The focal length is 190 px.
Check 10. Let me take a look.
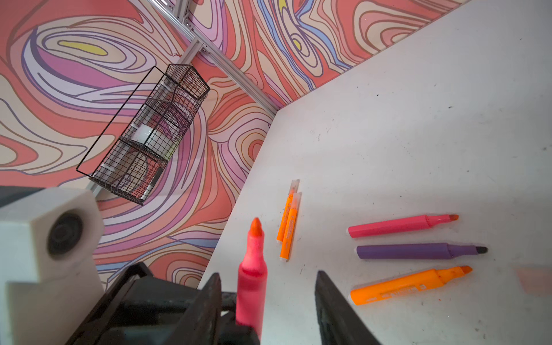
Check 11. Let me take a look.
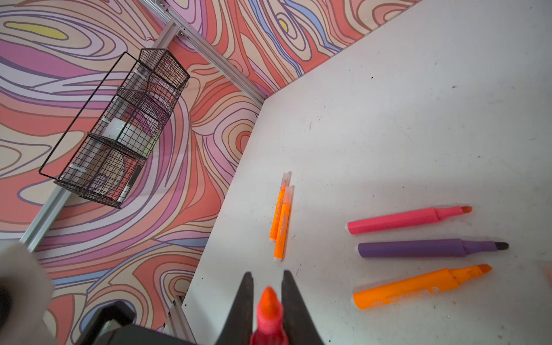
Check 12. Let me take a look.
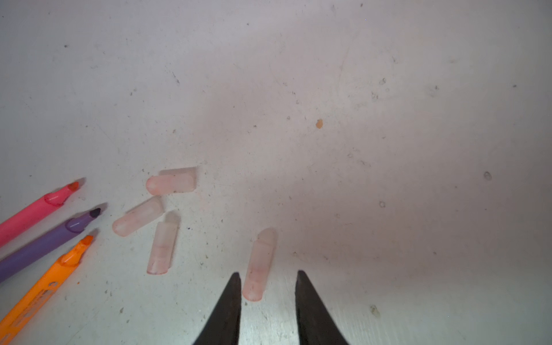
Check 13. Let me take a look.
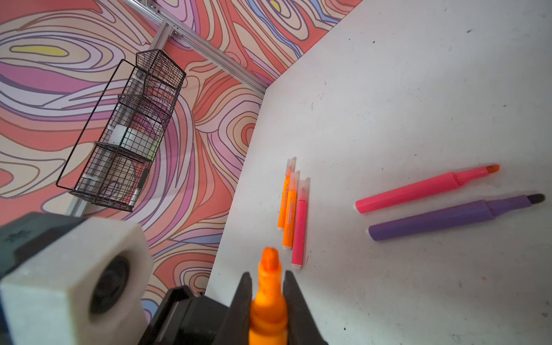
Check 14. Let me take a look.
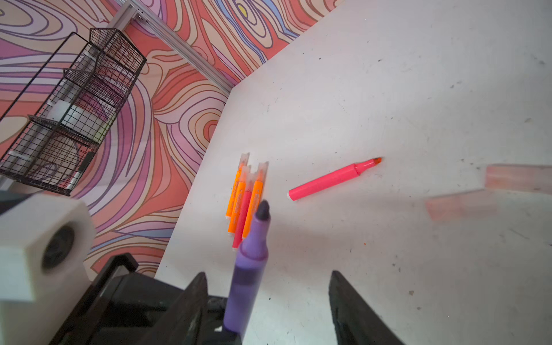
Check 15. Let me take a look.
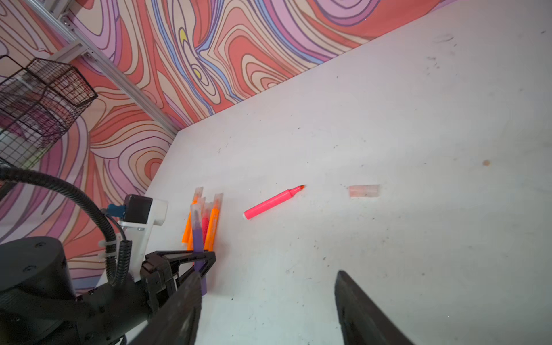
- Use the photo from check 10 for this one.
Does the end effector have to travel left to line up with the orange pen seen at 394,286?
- No.
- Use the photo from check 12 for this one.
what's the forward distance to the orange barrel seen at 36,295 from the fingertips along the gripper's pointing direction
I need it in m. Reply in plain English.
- 0.036 m forward.
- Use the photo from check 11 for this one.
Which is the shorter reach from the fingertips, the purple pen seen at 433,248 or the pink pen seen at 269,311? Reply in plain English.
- Looks like the pink pen.
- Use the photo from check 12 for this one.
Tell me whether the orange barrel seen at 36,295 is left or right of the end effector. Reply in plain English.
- left
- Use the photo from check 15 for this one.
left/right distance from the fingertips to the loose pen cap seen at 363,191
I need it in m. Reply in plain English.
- Around 0.142 m right.
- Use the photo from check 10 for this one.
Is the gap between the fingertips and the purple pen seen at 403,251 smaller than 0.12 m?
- No.
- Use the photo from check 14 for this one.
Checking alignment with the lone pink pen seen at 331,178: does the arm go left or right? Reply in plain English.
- Right, that's it.
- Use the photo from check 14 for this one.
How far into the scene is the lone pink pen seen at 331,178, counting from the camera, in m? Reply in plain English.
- 0.231 m, roughly.
